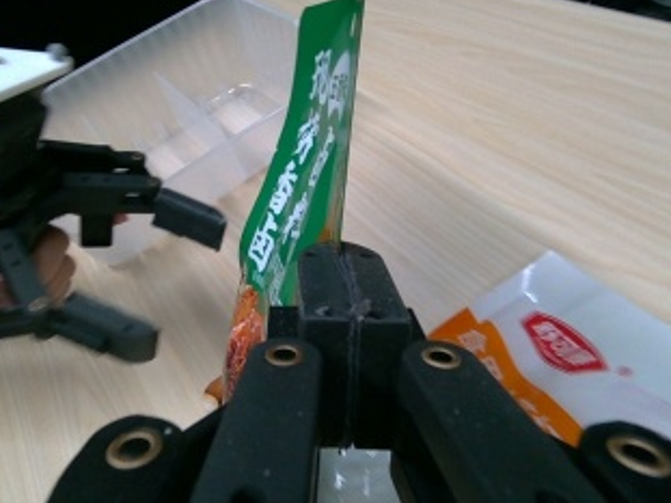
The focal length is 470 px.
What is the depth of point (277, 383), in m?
0.063
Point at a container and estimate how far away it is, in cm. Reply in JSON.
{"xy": [180, 98], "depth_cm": 39.9}
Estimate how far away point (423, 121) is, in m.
0.385
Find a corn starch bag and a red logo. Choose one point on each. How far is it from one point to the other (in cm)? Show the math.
Corn starch bag: pixel (592, 363), depth ≈ 20.9 cm
Red logo: pixel (564, 346), depth ≈ 22.6 cm
Offset across the image ≈ 0.5 cm
Depth offset = 22.6 - 20.9 = 1.7 cm
Total distance = √(offset across the image² + depth offset²) = √(0.5² + 1.7²) = 1.8 cm
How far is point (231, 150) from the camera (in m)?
0.356
